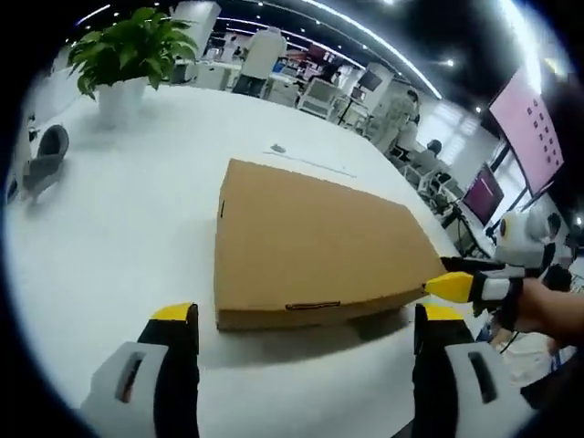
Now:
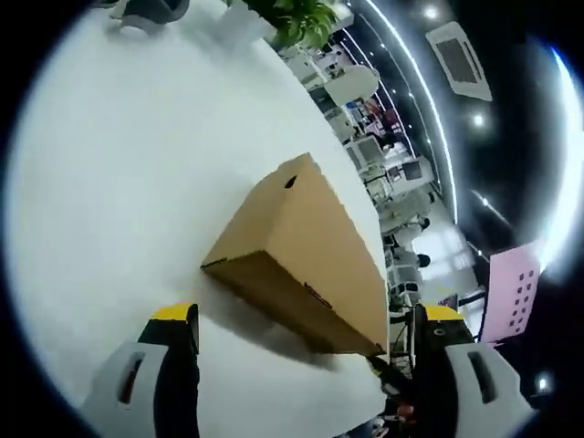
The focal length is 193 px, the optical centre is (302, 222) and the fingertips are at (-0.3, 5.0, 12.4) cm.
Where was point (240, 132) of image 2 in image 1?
[180, 183]
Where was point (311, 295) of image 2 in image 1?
[306, 309]
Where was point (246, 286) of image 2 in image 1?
[253, 327]
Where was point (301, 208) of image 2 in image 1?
[249, 220]
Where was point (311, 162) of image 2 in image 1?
[240, 165]
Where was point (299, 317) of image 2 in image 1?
[321, 322]
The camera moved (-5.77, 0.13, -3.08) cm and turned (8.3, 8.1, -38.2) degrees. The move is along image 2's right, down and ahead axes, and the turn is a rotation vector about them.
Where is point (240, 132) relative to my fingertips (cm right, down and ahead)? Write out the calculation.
Same point in image 1: (180, 183)
Lens distortion: too large to triangulate
Depth by eye ~ 27.1 cm
Right of the camera ~ -9.9 cm
Down from the camera ~ -14.2 cm
Offset = (right, down, depth) - fingertips = (-9.9, -14.2, 27.1) - (-0.3, 5.0, 12.4) = (-9.6, -19.2, 14.7) cm
If I closed now, would that point be between the fingertips? no
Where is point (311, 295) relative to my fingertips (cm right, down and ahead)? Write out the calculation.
Same point in image 1: (306, 309)
Lens distortion: small
Without the rotation = (306, 309) rotated by (-8.3, -8.1, 38.2) degrees = (209, 319)
Shift in x = 209 - 311 = -102 px
Pixels from centre = 209 - 302 = -93 px
Depth = (focal length * move right - pixels from centre * move ahead) / shift = (193 * (-5.77) - (-93) * (-3.08)) / (-102) = (-1113.61 - 286.44) / (-102) = -1400.05 / (-102) = 13.7 cm
Right of the camera ~ 0.6 cm
Down from the camera ~ 5.4 cm
Offset = (right, down, depth) - fingertips = (0.6, 5.4, 13.7) - (-0.3, 5.0, 12.4) = (0.9, 0.4, 1.3) cm
If I closed now, would that point be between the fingertips? maybe
